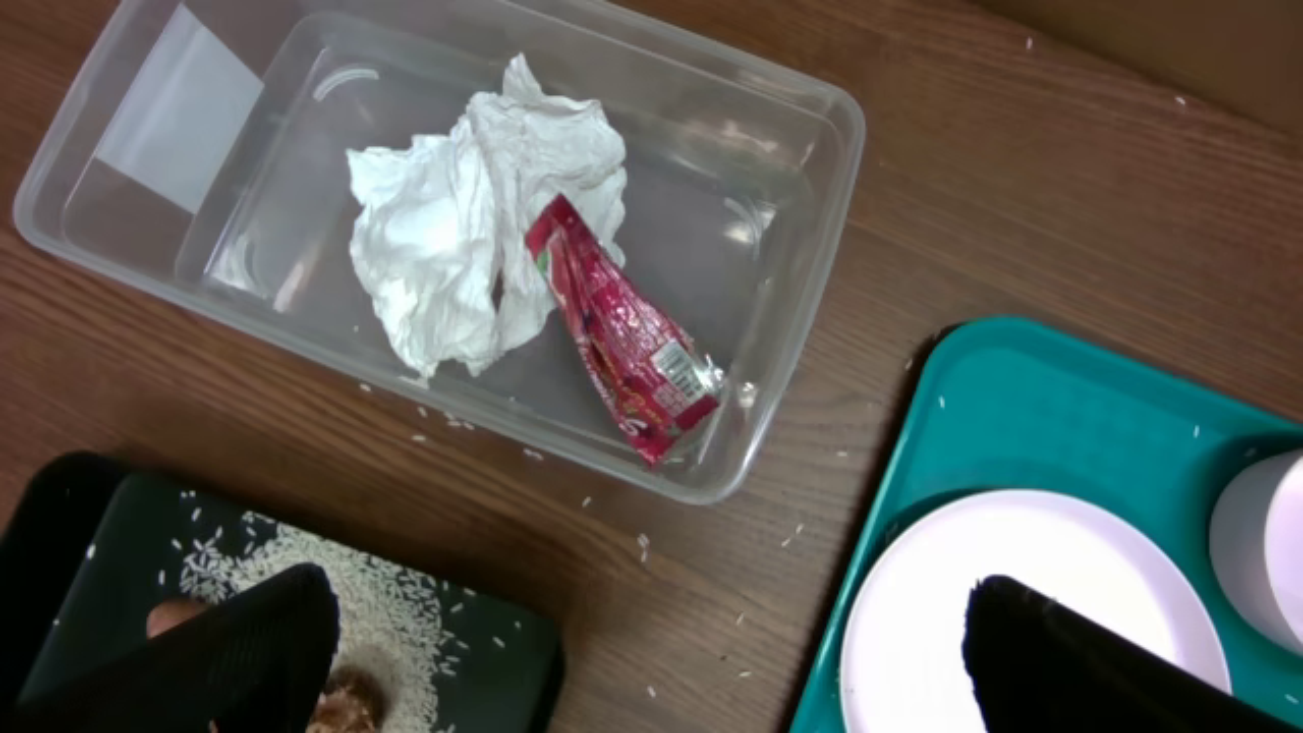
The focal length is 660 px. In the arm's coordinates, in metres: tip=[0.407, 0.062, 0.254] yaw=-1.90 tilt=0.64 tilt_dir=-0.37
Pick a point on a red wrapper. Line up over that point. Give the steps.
Red wrapper: at (654, 379)
Spot straight below the gripper: (638, 523)
Gap right in the picture ≈ 0.007 m
Gap up in the picture ≈ 0.074 m
Picture right, in the arm's axes = (cos(yaw), sin(yaw)) = (cos(-1.90), sin(-1.90)) = (-0.323, -0.946)
Picture up, in the arm's axes = (-sin(yaw), cos(yaw)) = (0.946, -0.323)
Move = gap right × picture right + gap up × picture up = 0.007 × (-0.323, -0.946) + 0.074 × (0.946, -0.323) = (0.068, -0.031) m
New position = tip + move = (0.407, 0.062) + (0.068, -0.031) = (0.475, 0.031) m
Distance to move = √(0.068² + (-0.031)²) = 0.075 m
Lined up to begin with (within 0.02 m)? 0.075 ≥ 0.02, so no
